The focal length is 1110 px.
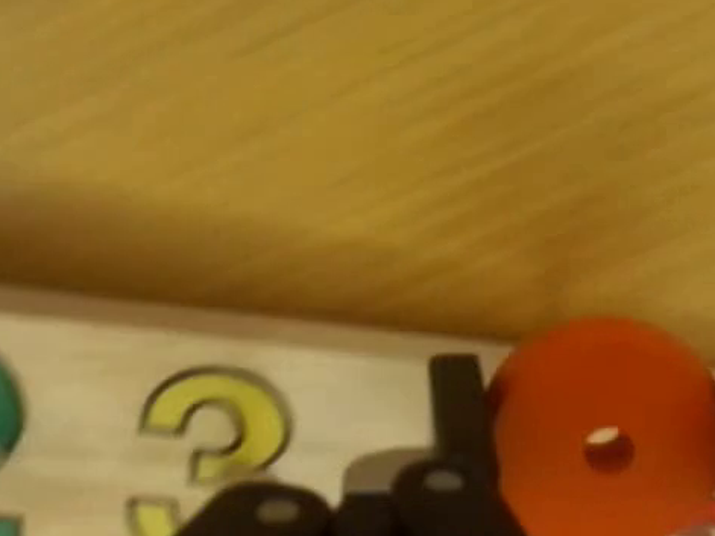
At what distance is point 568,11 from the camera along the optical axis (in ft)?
0.599

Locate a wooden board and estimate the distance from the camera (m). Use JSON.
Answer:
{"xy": [64, 421], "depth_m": 0.188}

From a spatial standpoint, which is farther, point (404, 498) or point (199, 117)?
point (199, 117)

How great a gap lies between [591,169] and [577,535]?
2.58 inches

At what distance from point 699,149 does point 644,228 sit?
1.7 cm

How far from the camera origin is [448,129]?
191mm

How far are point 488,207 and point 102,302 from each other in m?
0.068

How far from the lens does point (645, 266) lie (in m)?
0.199

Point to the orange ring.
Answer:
[604,378]

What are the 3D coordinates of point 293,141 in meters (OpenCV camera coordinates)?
(-0.011, -0.022, 0.193)

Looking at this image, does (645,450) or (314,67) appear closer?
(645,450)

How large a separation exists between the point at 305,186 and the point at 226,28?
0.030 metres

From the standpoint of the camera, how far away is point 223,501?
0.121 metres

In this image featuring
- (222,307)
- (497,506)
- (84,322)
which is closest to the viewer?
(497,506)

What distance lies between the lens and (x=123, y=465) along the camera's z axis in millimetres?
192

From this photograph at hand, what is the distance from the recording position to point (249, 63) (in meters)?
0.188

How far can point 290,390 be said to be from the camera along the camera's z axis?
0.615 ft

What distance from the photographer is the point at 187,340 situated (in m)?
0.182

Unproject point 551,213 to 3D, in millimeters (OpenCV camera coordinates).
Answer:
(34, -10, 196)
